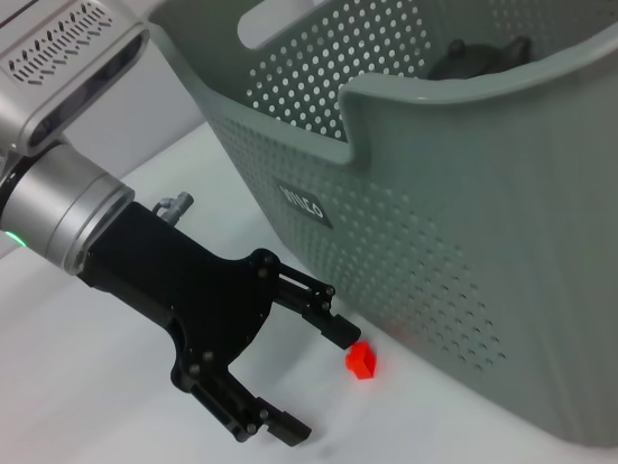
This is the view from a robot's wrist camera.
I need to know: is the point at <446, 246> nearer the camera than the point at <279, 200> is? yep
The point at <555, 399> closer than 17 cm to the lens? nope
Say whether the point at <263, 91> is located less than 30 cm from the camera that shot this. nope
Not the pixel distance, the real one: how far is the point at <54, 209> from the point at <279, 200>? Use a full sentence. The segment joining the point at <54, 209> and the point at <279, 200> has a length of 13.5 cm.
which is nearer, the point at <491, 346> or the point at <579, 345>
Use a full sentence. Between the point at <579, 345> and the point at <491, 346>, the nearer to the camera turns out to be the point at <579, 345>.
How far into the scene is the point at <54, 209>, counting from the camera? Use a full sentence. The point at <54, 209> sits 31.2 cm from the camera.
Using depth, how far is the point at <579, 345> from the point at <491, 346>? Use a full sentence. The distance from the point at <579, 345> to the point at <491, 346> is 4.3 cm.
